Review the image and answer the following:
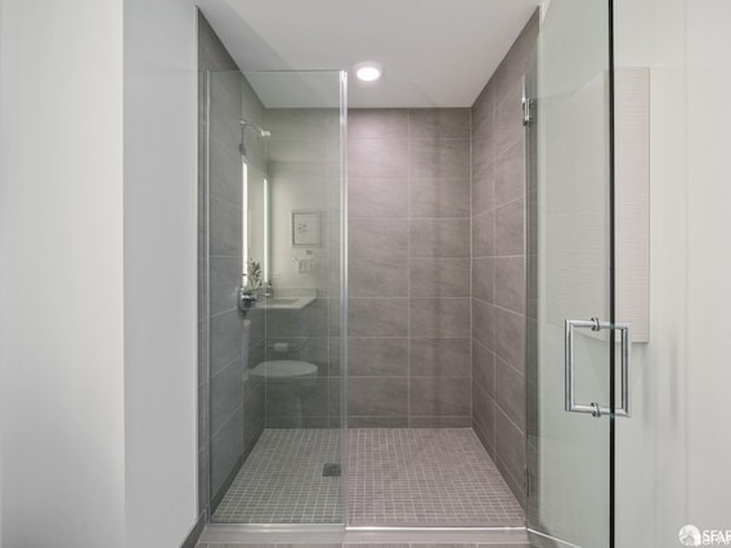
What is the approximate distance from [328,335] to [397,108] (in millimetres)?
2112

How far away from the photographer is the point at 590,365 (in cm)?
118

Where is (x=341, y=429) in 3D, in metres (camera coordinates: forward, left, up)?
(2.15, 0.11, -0.73)

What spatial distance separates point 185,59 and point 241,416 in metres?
1.64

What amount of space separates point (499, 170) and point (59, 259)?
2289 millimetres

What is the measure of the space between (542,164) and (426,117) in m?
1.99

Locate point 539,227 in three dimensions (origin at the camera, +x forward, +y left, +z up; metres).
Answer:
(1.74, -0.66, 0.18)

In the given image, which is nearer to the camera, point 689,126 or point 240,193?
point 689,126

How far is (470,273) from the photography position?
3.50 m

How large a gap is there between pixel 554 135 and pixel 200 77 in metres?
1.58

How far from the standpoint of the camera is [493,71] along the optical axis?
2834mm

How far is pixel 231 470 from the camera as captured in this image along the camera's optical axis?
2154 millimetres

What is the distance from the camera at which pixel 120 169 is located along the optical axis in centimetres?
142

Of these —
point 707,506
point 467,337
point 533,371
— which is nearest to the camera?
point 707,506

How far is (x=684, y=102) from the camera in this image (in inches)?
46.0

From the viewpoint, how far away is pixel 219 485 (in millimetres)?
2158

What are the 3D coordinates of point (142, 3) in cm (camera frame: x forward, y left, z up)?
(157, 78, 95)

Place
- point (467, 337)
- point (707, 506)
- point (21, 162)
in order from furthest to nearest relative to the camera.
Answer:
point (467, 337)
point (21, 162)
point (707, 506)

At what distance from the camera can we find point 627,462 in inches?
52.6

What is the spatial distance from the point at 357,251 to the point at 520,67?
168 cm

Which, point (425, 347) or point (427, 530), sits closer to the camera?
point (427, 530)

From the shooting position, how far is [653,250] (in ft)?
4.29

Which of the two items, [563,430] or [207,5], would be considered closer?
[563,430]
